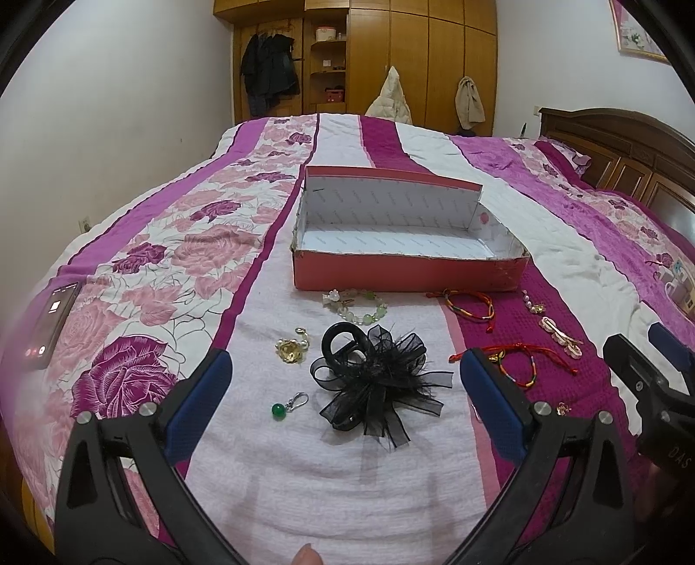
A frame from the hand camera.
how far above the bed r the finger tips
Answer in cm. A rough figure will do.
7 centimetres.

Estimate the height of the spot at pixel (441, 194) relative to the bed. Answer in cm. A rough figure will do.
5 centimetres.

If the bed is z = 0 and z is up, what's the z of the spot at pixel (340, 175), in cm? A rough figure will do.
7 centimetres.

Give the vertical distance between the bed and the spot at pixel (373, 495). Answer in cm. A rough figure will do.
0 centimetres.

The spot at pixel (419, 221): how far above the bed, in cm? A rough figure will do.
0 centimetres.

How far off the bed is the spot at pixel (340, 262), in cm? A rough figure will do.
4 centimetres.

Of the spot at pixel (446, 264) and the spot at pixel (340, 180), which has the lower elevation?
The spot at pixel (446, 264).

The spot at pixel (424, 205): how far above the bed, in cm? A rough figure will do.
3 centimetres.

